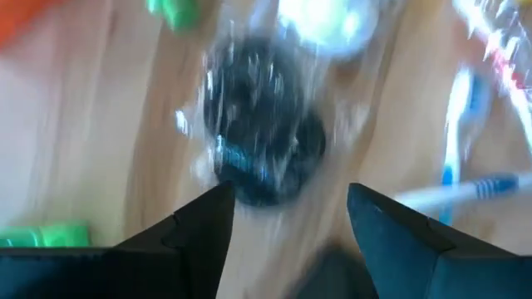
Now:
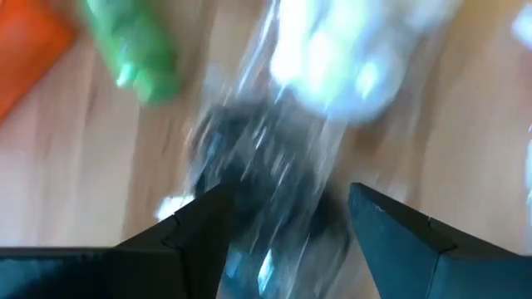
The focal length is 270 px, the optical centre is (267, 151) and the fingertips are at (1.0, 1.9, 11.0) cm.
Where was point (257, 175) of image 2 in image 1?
[258, 94]
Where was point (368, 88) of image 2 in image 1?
[351, 34]
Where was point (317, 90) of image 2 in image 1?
[313, 32]
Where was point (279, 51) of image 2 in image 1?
out of view
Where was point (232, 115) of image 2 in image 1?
[243, 45]
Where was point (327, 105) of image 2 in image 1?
[318, 44]
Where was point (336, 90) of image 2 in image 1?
[326, 33]
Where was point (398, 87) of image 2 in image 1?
[371, 36]
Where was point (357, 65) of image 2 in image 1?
[343, 13]
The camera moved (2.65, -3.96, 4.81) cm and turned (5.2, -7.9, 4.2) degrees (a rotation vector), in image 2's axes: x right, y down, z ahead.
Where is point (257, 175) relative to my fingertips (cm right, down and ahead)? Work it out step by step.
In image 1: (258, 94)
Lens distortion: small
With the camera's turn undone = (258, 94) rotated by (-5.2, 7.9, -4.2) degrees = (292, 118)
Shift in y = 118 - 175 = -57 px
Pixels from centre = 118 - 151 = -33 px
Depth = (focal length · move down - pixels from centre · move ahead) / shift = (270 · (-3.96) - (-33) · 4.81) / (-57) = (-1069.2 - (-158.73)) / (-57) = -910.47 / (-57) = 16.0 cm
Right of the camera = (x - centre x) · depth / focal length = (257 - 267) · 16.0 / 270 = -0.6 cm
Down from the camera = (y - centre y) · depth / focal length = (175 - 151) · 16.0 / 270 = 1.4 cm
From the fingertips = (right, down, depth) - fingertips = (-0.6, 1.4, 16.0) - (1.0, 1.9, 11.0) = (-1.6, -0.5, 5.0) cm
Between the fingers? no
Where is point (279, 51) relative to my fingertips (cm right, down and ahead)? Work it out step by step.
In image 1: out of view, so can't triangulate
Depth by eye ≈ 15.7 cm
Right of the camera = (x - centre x) · depth / focal length = (279 - 267) · 15.7 / 270 = 0.7 cm
Down from the camera = (y - centre y) · depth / focal length = (51 - 151) · 15.7 / 270 = -5.8 cm
From the fingertips = (right, down, depth) - fingertips = (0.7, -5.8, 15.7) - (1.0, 1.9, 11.0) = (-0.3, -7.7, 4.7) cm
Between the fingers? no
